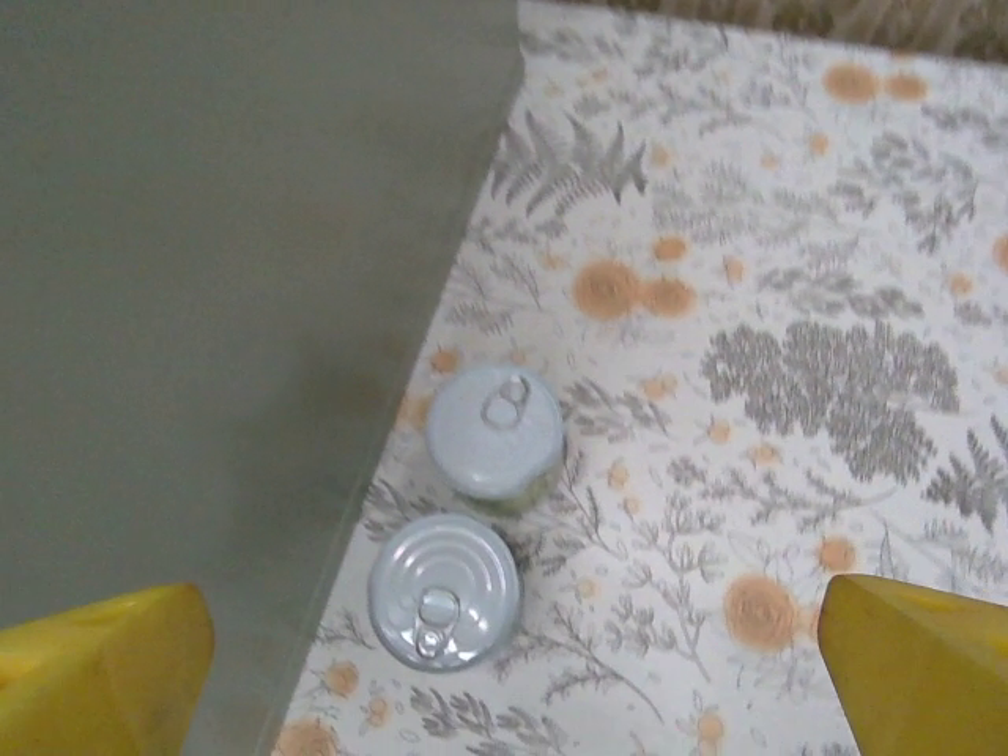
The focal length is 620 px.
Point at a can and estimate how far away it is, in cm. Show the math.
Position in the image: (443, 583)
Endpoints: (444, 514), (444, 671)
Apparent size = 671 − 514 = 157 px
Real size ≈ 7.3 cm
Depth = focal length × real size ÷ apparent size = 620 × 7.3 ÷ 157 = 28.8 cm
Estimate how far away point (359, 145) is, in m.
0.272
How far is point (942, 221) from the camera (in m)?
0.423
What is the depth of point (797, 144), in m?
0.457
